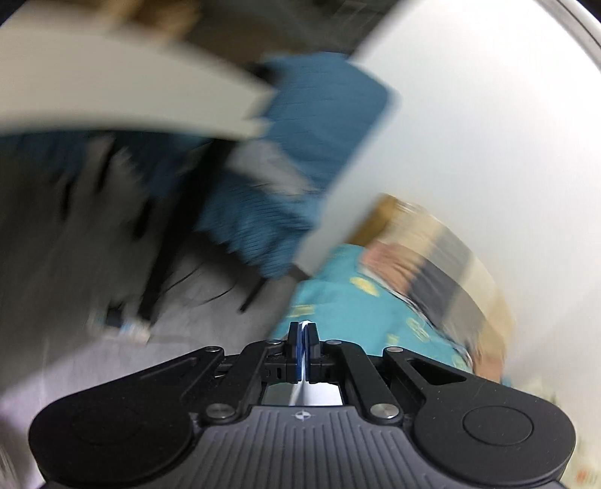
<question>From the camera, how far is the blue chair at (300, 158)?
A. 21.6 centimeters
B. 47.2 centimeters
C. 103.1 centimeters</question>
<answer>C.</answer>
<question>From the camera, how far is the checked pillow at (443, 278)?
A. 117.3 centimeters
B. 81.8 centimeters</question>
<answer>B.</answer>
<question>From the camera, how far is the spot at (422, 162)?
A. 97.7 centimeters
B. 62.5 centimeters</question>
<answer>A.</answer>
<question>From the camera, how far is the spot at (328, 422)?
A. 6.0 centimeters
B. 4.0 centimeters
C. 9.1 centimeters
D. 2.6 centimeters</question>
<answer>A.</answer>
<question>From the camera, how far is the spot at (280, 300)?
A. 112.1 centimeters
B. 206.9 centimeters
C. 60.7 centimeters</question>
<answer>A.</answer>
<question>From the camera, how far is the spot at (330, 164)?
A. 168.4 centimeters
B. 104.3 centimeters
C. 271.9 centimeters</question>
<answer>B.</answer>
